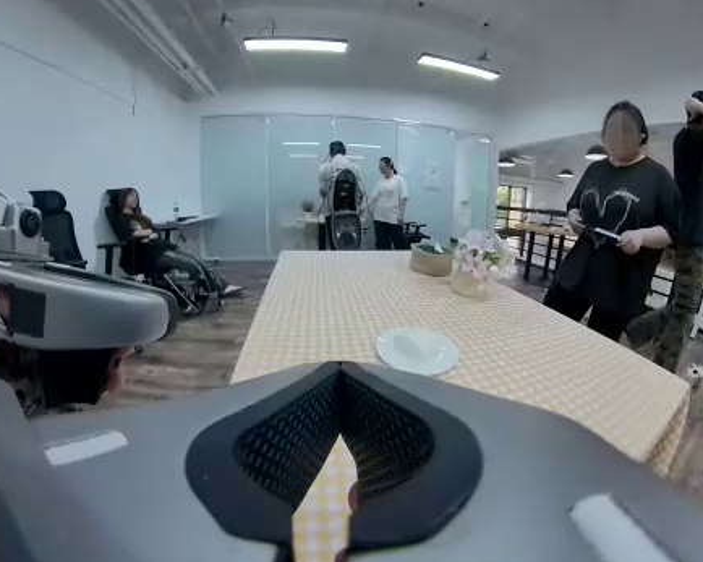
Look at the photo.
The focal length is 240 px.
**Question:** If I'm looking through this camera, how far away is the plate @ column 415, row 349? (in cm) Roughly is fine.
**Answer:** 47 cm.

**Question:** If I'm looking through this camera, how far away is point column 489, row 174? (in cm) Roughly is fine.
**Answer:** 410 cm.

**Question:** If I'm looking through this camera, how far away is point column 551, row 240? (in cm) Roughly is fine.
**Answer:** 275 cm.

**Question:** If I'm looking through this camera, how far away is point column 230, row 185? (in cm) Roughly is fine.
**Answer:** 331 cm.

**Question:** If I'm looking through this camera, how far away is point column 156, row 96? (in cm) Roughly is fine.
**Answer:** 199 cm.

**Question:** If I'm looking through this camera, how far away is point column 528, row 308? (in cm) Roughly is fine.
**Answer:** 62 cm.

